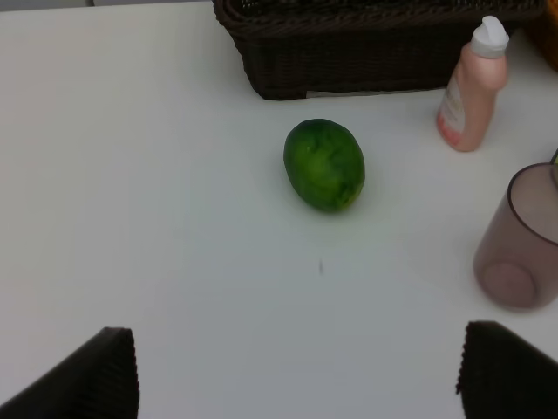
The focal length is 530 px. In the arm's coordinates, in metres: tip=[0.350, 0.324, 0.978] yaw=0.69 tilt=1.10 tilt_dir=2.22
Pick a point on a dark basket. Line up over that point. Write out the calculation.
Dark basket: pixel (366, 52)
Where the gripper would land: below the image
Error right in the image ≈ 0.087 m
Error up in the image ≈ 0.368 m
Image right, in the arm's axes = (cos(yaw), sin(yaw)) = (cos(0.69), sin(0.69)) = (0.771, 0.637)
Image up, in the arm's axes = (-sin(yaw), cos(yaw)) = (-0.637, 0.771)
Move = error right * image right + error up * image up = 0.087 * (0.771, 0.637) + 0.368 * (-0.637, 0.771) = (-0.167, 0.339) m
Goal = tip + move = (0.350, 0.324) + (-0.167, 0.339) = (0.183, 0.663) m
Length of the move = sqrt((-0.167)^2 + 0.339^2) = 0.378 m
Lined up before the move (within 0.02 m)? 0.378 >= 0.02, so no
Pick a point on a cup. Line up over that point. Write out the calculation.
Cup: pixel (521, 239)
Where the gripper would land: below the image
Error right in the image ≈ 0.159 m
Error up in the image ≈ 0.146 m
Image right, in the arm's axes = (cos(yaw), sin(yaw)) = (cos(0.69), sin(0.69)) = (0.771, 0.637)
Image up, in the arm's axes = (-sin(yaw), cos(yaw)) = (-0.637, 0.771)
Move = error right * image right + error up * image up = 0.159 * (0.771, 0.637) + 0.146 * (-0.637, 0.771) = (0.030, 0.214) m
Goal = tip + move = (0.350, 0.324) + (0.030, 0.214) = (0.380, 0.538) m
Length of the move = sqrt(0.030^2 + 0.214^2) = 0.216 m
Lined up before the move (within 0.02 m)? 0.216 >= 0.02, so no
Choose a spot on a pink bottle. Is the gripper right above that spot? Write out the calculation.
Pink bottle: pixel (471, 92)
Where the gripper would land: below the image
Error right in the image ≈ 0.166 m
Error up in the image ≈ 0.304 m
Image right, in the arm's axes = (cos(yaw), sin(yaw)) = (cos(0.69), sin(0.69)) = (0.771, 0.637)
Image up, in the arm's axes = (-sin(yaw), cos(yaw)) = (-0.637, 0.771)
Move = error right * image right + error up * image up = 0.166 * (0.771, 0.637) + 0.304 * (-0.637, 0.771) = (-0.066, 0.340) m
Goal = tip + move = (0.350, 0.324) + (-0.066, 0.340) = (0.284, 0.664) m
Length of the move = sqrt((-0.066)^2 + 0.340^2) = 0.346 m
Lined up (within 0.02 m)? 0.346 >= 0.02, so no
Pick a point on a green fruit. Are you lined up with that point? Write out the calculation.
Green fruit: pixel (325, 164)
Where the gripper would land: below the image
Error right in the image ≈ 0.046 m
Error up in the image ≈ 0.243 m
Image right, in the arm's axes = (cos(yaw), sin(yaw)) = (cos(0.69), sin(0.69)) = (0.771, 0.637)
Image up, in the arm's axes = (-sin(yaw), cos(yaw)) = (-0.637, 0.771)
Move = error right * image right + error up * image up = 0.046 * (0.771, 0.637) + 0.243 * (-0.637, 0.771) = (-0.119, 0.217) m
Goal = tip + move = (0.350, 0.324) + (-0.119, 0.217) = (0.231, 0.541) m
Length of the move = sqrt((-0.119)^2 + 0.217^2) = 0.247 m
Lined up (within 0.02 m)? 0.247 >= 0.02, so no
